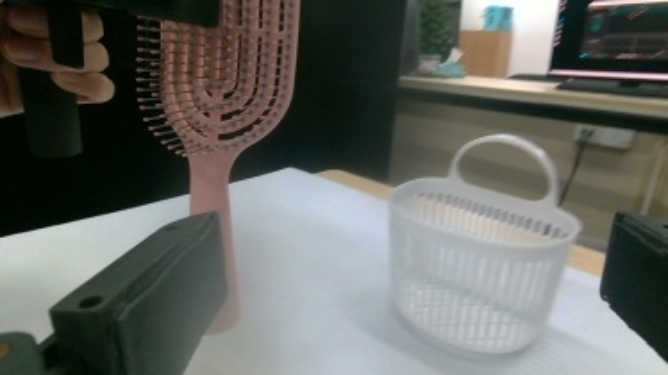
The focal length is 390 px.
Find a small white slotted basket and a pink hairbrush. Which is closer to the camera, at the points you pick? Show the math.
Small white slotted basket: at (483, 240), depth ~ 24.1 cm
Pink hairbrush: at (217, 72), depth ~ 19.4 cm
Comparison: 19.4 < 24.1
Closer to the camera: pink hairbrush
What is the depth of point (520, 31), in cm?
399.9
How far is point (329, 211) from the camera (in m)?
0.51
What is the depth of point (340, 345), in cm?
28.2
